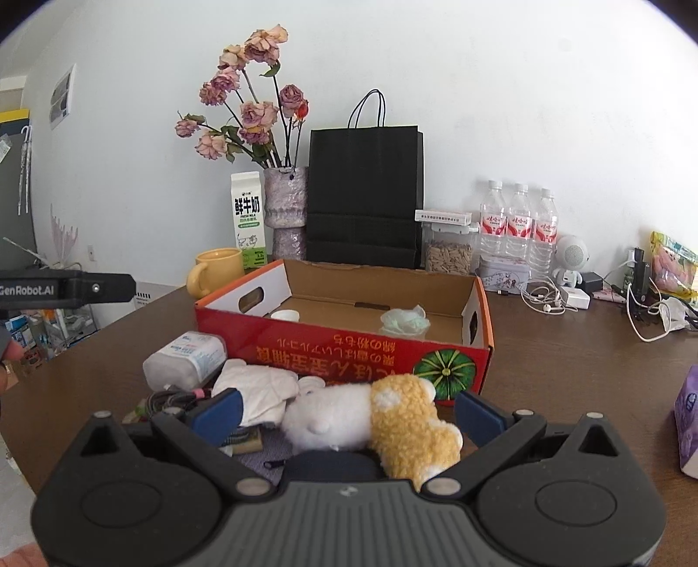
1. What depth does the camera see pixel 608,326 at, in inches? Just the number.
18.2
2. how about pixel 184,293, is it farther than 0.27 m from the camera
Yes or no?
yes
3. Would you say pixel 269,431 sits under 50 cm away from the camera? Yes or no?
yes
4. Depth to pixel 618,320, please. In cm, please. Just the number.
48.8
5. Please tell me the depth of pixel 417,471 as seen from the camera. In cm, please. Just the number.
18.8
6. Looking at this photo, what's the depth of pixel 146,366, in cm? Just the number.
29.6
